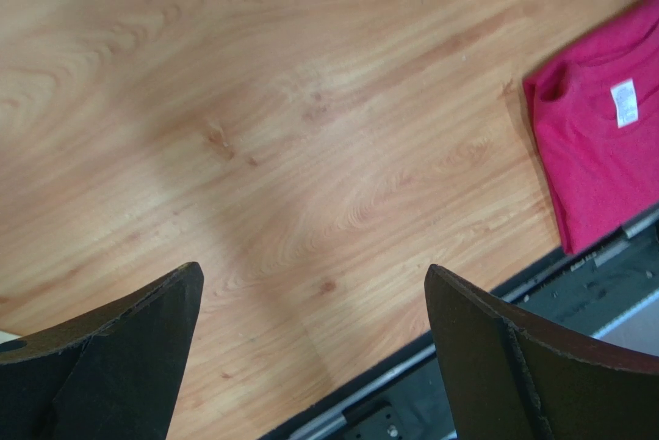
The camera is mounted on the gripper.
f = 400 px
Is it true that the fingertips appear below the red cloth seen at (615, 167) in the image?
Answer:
Yes.
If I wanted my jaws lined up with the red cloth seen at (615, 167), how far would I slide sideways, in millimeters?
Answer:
332 mm right.
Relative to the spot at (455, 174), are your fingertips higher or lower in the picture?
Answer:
Lower.
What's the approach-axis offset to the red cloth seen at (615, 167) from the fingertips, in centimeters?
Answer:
25.0 cm.
